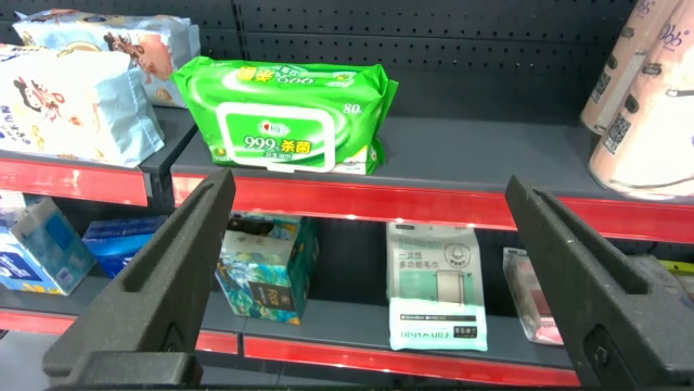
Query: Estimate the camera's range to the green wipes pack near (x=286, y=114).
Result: approximately 32.9 cm
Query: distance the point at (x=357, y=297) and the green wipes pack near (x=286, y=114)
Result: approximately 47.6 cm
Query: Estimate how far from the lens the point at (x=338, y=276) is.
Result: approximately 74.5 cm
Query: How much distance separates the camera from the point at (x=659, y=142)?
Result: approximately 32.7 cm
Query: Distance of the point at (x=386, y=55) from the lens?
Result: approximately 57.4 cm
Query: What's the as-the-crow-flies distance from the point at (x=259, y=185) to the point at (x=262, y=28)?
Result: approximately 31.8 cm
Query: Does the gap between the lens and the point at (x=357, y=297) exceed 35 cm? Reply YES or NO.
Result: YES
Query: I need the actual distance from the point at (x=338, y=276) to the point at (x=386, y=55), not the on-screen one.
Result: approximately 42.9 cm
